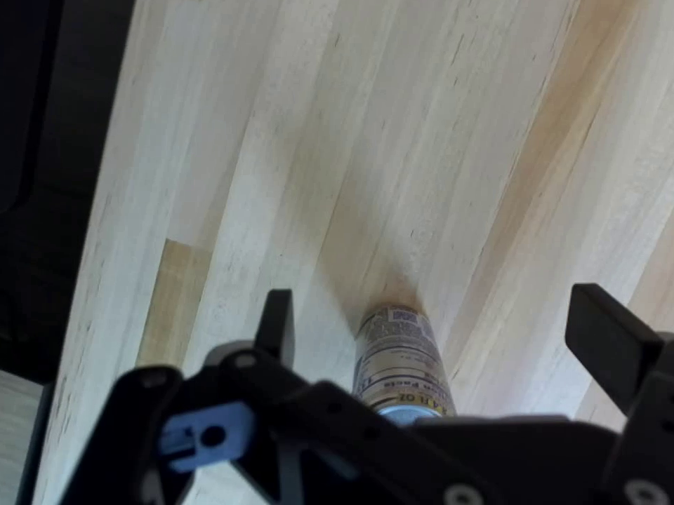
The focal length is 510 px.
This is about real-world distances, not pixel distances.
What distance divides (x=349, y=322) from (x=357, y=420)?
0.888 feet

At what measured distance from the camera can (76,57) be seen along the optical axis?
0.34 meters

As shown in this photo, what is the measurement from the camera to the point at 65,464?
401 mm

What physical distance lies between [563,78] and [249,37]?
194mm

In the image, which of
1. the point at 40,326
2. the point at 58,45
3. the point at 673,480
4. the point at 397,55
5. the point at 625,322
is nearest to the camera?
the point at 673,480

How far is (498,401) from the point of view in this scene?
0.36m

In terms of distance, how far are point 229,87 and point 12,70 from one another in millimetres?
132

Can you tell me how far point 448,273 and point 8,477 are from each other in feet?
1.21

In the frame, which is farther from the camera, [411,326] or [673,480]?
[411,326]

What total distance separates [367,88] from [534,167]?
0.12m

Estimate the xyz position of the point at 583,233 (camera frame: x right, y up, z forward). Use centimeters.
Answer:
(15.8, 1.2, 32.9)

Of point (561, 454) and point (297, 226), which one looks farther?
point (297, 226)

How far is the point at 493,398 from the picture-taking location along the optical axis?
0.36m

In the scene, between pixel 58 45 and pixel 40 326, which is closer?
pixel 58 45

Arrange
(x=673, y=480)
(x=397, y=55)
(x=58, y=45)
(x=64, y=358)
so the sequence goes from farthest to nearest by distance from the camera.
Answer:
(x=64, y=358) > (x=58, y=45) > (x=397, y=55) > (x=673, y=480)

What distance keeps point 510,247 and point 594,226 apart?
0.05m

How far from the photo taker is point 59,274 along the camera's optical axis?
1193mm

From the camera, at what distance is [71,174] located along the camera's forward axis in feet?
3.69

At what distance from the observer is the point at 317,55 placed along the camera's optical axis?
317 mm

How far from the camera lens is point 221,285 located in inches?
14.03

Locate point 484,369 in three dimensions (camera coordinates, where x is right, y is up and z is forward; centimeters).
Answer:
(10.2, -8.1, 35.5)

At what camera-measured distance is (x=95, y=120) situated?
1.208ft

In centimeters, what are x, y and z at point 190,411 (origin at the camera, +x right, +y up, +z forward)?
(-2.9, -3.2, 10.2)
